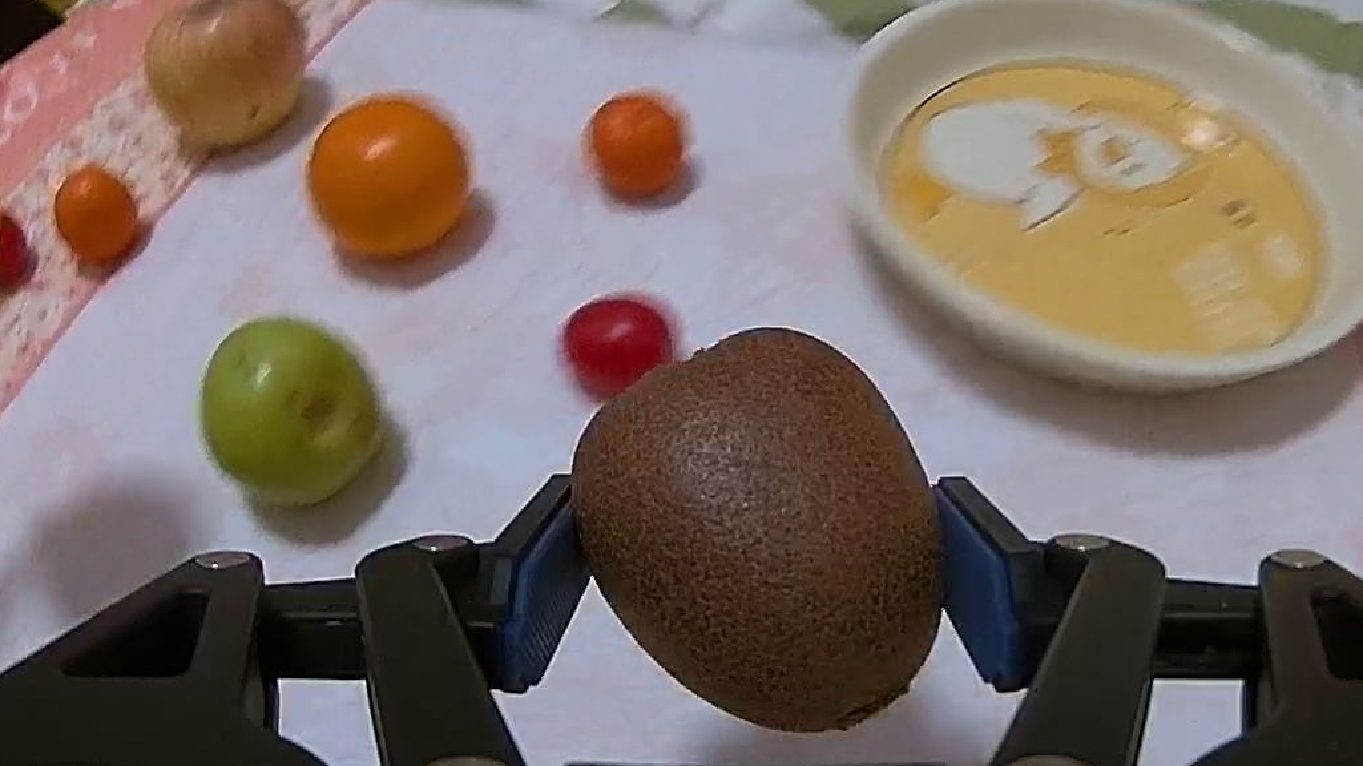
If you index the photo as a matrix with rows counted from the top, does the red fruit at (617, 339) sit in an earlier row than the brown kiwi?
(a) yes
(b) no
(a) yes
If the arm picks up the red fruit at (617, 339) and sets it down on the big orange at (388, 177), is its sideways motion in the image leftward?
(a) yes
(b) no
(a) yes
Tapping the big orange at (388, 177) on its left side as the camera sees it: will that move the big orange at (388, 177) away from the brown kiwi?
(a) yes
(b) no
(b) no
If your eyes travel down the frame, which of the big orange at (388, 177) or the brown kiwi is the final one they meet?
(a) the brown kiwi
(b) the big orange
(a) the brown kiwi
